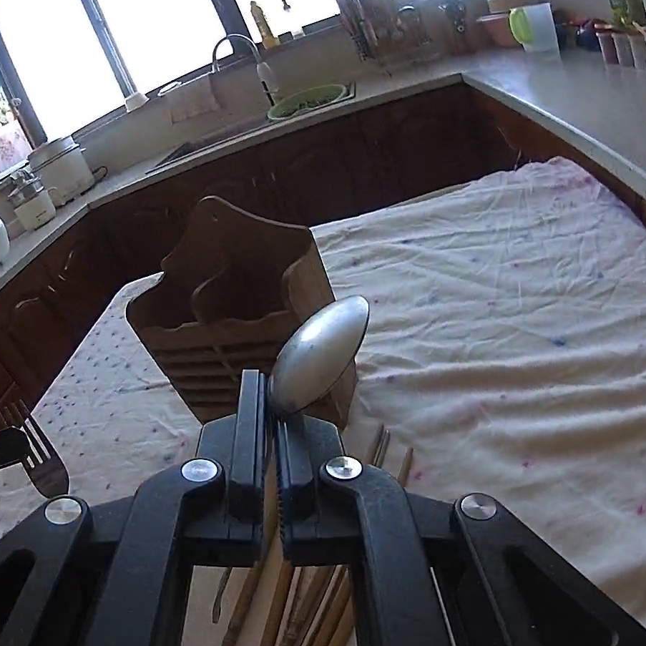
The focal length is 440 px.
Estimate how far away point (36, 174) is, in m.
1.809
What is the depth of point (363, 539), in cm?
6.1
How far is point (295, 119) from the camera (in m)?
1.329
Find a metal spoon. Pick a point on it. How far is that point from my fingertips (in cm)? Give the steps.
Where the fingertips would meet: pixel (266, 390), depth: about 12.9 cm
Metal spoon: pixel (322, 352), depth: about 10.3 cm
Forward = object depth - fingertip depth = 10.3 - 12.9 = -2.6 cm
Right of the fingertips: about 1.3 cm
Down from the fingertips: about -1.7 cm
Total distance = sqrt(forward^2 + right^2 + down^2) = sqrt((-2.6)^2 + 1.3^2 + (-1.7)^2) = 3.4 cm
